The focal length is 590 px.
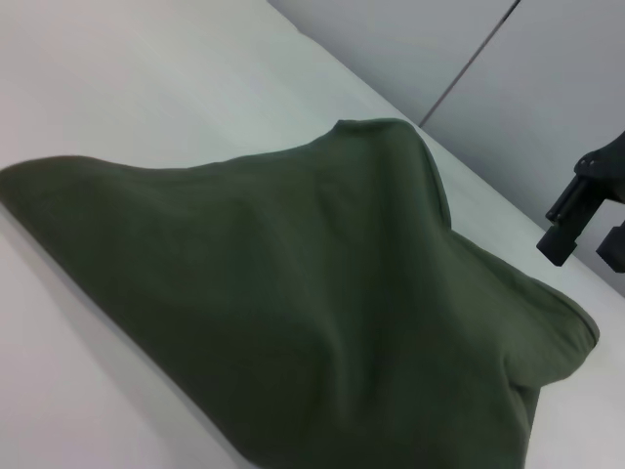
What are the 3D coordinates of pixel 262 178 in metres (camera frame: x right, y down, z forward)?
(-0.026, -0.035, 0.349)

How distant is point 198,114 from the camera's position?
391mm

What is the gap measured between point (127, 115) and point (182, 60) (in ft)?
0.434

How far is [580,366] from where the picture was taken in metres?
0.441

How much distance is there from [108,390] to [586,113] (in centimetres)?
67.5

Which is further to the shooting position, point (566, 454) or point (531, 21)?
point (531, 21)

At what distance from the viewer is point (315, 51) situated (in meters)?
0.733

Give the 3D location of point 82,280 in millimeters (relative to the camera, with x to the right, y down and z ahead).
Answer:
(-81, 15, 217)

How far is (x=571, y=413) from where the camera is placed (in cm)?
37.0

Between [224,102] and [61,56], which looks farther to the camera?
[224,102]

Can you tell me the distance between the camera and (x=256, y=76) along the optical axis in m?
0.526

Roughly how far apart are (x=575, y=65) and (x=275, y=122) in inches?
16.63

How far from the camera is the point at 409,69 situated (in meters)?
0.772

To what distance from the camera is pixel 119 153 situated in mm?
298

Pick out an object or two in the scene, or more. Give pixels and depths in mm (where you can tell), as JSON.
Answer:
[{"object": "cloth", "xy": [322, 314]}, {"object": "grey wall panel", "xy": [460, 50], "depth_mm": 743}]

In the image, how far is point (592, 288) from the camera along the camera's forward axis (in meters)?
0.639

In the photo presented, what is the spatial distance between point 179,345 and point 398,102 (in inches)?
24.95

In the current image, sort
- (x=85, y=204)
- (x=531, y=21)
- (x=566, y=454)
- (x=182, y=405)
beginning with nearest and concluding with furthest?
(x=182, y=405) → (x=85, y=204) → (x=566, y=454) → (x=531, y=21)
